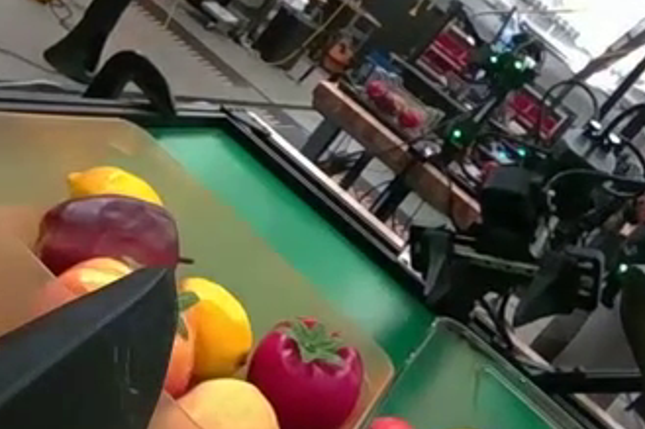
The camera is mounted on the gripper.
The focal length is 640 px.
> How far forward must the end effector still travel before its fingertips draw even with the lemon near x=216, y=316? No need to be exact.
The approach-axis offset between the TCP and the lemon near x=216, y=316 is 217 mm.
> Would the hand remain short of the red fruit near x=302, y=367 following a 500 mm forward move along its axis?
No
> Based on this wrist cam shot, is the red fruit near x=302, y=367 left of where the TCP is now?
Yes
> Calculate the end-effector-frame translation, excluding approach, that aligns the gripper with the lemon near x=216, y=316. No need to be exact.
Lining the jaws up with the lemon near x=216, y=316 requires a translation of 86 mm to the left and 136 mm down.
> Up-down offset from the TCP line to the red fruit near x=302, y=367, per the wrist camera? No need to be exact.
To line the gripper up with the red fruit near x=302, y=367 in its own frame, it must move 158 mm down.
